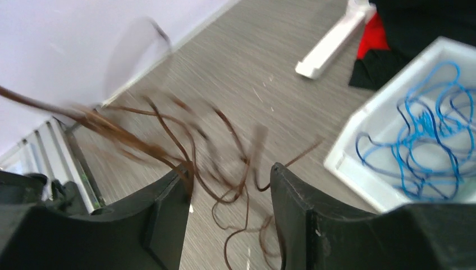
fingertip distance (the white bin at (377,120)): 20 cm
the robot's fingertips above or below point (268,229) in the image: above
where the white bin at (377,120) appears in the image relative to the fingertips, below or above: above
